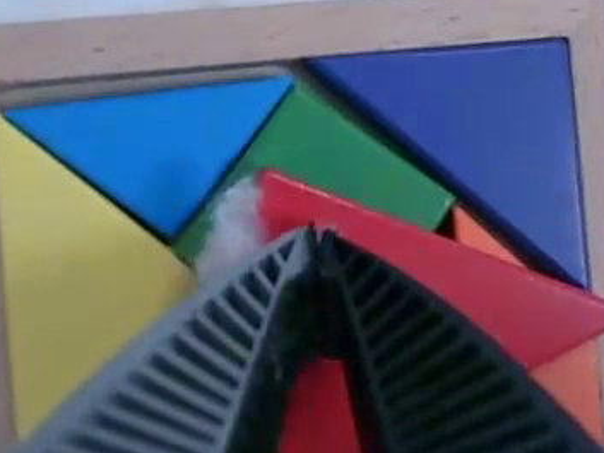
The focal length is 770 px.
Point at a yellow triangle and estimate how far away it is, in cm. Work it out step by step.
Location: (86, 277)
Edges: (3, 276), (179, 261)
Span in pixels = √((179 - 3)² + (276 - 261)²) = 177 px
Real span ≈ 2.7 cm
Depth = focal length · real span / span in pixels = 770 · 2.7 / 177 = 11.7 cm
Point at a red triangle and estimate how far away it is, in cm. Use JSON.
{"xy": [497, 294], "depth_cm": 13.0}
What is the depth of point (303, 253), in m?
0.118
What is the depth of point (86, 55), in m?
0.131
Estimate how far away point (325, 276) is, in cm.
11.4
